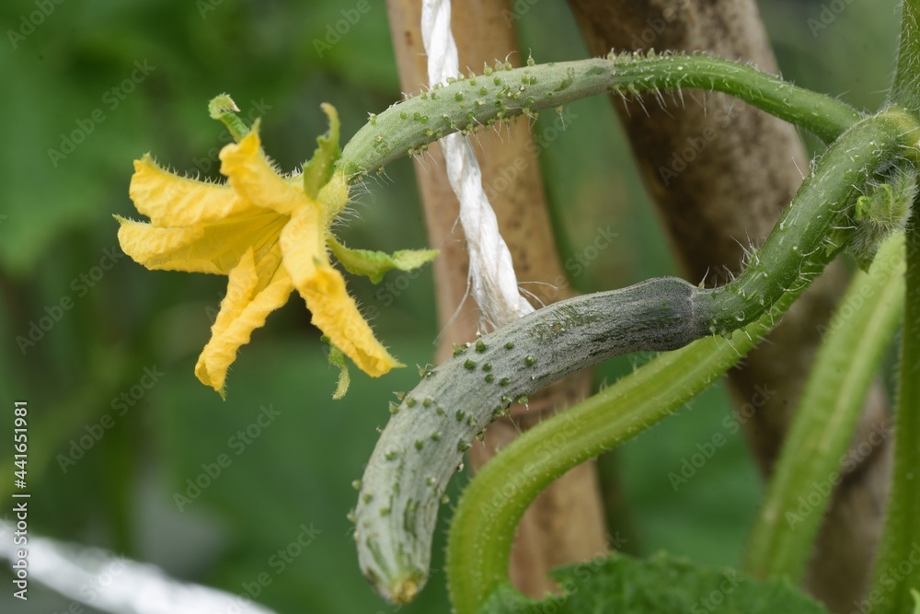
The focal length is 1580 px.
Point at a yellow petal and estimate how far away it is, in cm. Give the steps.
Location: (201, 242)
Endpoints: (121, 248), (278, 237)
Span in the image = sqrt((278 - 121)^2 + (248 - 237)^2) = 157 px
Real span: about 1.9 cm
Depth = focal length * real span / span in the image = 1580 * 1.9 / 157 = 19.1 cm
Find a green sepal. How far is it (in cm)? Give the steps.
Location: (378, 260)
Endpoints: (336, 257), (433, 259)
Span in the image = sqrt((433 - 336)^2 + (259 - 257)^2) = 97 px
Real span: about 1.2 cm
Depth = focal length * real span / span in the image = 1580 * 1.2 / 97 = 19.5 cm
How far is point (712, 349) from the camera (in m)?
0.22
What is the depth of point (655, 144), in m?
0.24
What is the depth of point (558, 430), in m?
0.22
